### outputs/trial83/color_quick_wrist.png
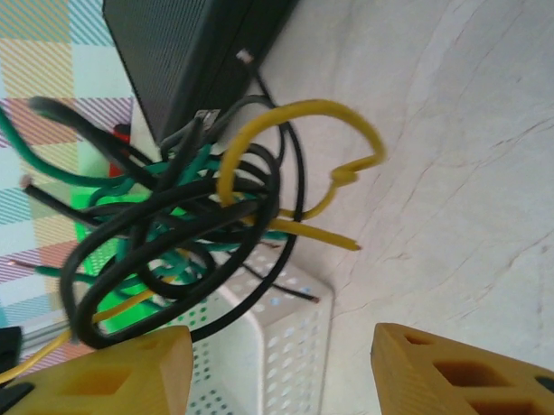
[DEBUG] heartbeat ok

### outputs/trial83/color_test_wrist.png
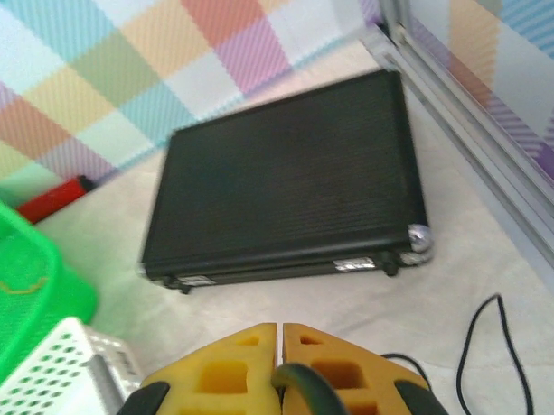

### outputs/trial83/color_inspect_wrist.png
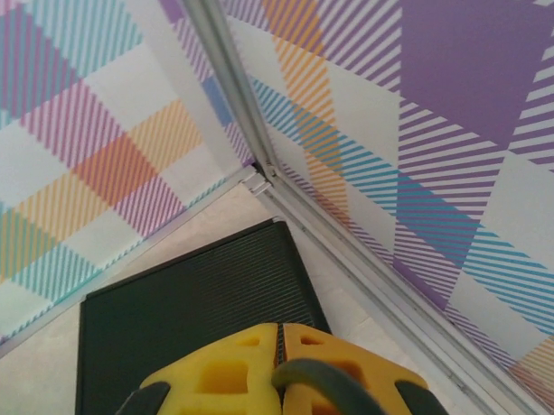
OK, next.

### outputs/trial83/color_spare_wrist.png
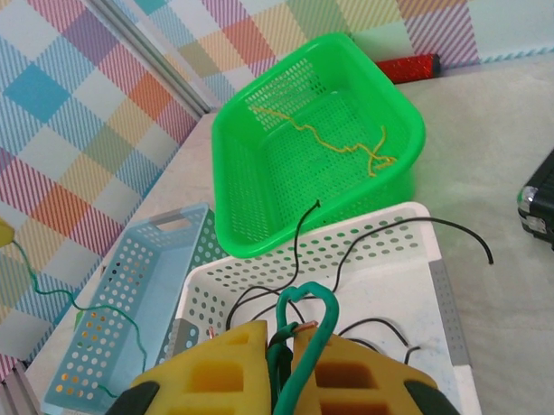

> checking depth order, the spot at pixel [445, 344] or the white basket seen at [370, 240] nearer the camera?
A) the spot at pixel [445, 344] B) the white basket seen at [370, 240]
A) the spot at pixel [445, 344]
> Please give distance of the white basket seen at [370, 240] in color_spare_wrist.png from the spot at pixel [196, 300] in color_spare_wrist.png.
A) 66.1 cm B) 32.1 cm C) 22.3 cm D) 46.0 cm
C) 22.3 cm
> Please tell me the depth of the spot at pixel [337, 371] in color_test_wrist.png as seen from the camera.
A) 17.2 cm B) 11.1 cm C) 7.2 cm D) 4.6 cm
C) 7.2 cm
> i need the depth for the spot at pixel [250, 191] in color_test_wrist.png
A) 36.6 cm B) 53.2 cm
A) 36.6 cm
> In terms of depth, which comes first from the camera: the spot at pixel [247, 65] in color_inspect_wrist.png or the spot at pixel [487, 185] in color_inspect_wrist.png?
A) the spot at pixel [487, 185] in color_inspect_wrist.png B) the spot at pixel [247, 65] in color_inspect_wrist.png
A) the spot at pixel [487, 185] in color_inspect_wrist.png
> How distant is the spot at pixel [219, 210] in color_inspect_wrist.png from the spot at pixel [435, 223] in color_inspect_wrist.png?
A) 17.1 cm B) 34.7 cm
B) 34.7 cm
